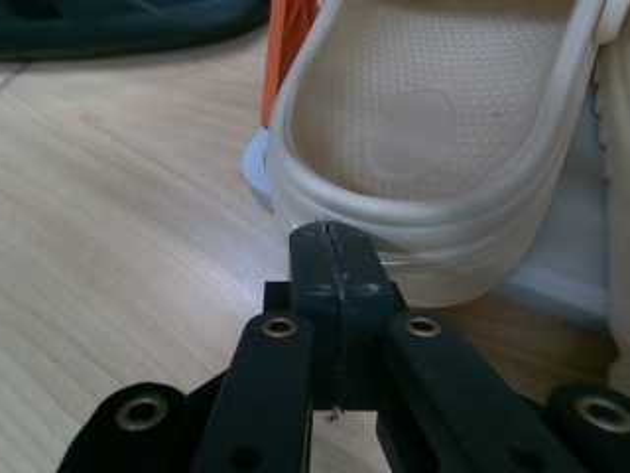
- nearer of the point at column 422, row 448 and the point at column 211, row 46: the point at column 422, row 448
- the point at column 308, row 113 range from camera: 0.119 m
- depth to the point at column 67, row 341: 0.166 m
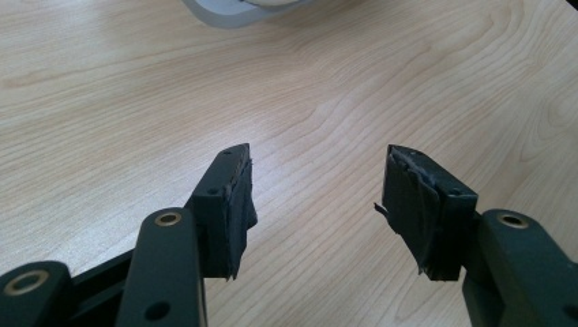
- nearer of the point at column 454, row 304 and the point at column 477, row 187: the point at column 454, row 304
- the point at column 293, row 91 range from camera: 0.209 m
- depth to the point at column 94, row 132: 0.157 m
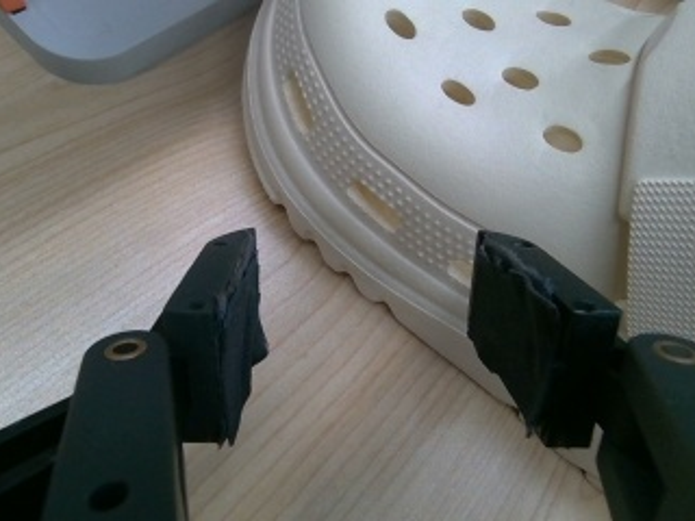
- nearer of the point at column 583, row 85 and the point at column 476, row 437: the point at column 583, row 85
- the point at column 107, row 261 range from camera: 0.142 m
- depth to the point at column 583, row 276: 0.117 m
